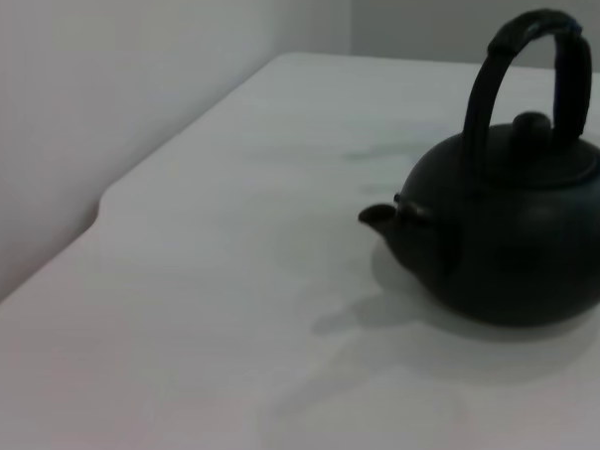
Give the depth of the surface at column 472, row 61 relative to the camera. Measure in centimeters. 98.8
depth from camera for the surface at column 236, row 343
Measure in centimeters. 35.5
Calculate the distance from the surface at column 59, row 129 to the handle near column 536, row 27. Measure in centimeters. 34.3
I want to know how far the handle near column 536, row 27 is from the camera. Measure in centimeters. 30.7
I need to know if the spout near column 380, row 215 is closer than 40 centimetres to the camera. Yes.
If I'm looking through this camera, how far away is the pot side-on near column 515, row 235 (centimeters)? 31.5
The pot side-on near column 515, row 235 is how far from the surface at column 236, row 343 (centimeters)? 16.6
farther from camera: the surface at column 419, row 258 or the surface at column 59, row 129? surface at column 59, row 129
